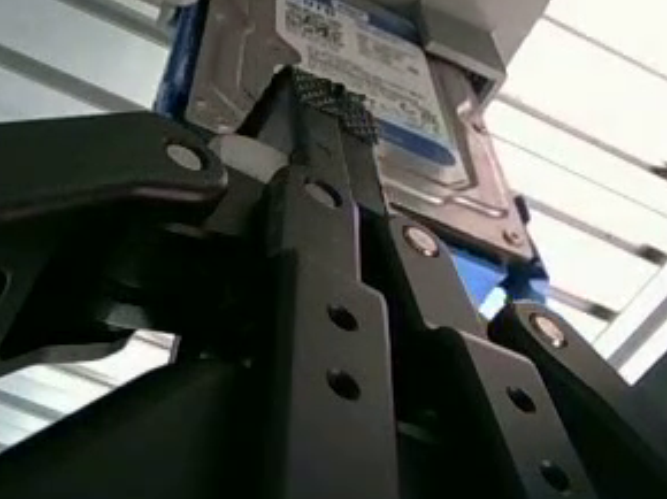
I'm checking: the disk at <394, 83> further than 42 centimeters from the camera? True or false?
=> False
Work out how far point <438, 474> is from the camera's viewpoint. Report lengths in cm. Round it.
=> 9 centimeters
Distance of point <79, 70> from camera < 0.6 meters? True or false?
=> True
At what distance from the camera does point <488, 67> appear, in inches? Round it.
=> 13 inches
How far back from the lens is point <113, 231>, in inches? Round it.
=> 4 inches
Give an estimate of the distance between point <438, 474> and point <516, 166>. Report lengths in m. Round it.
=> 0.34 meters
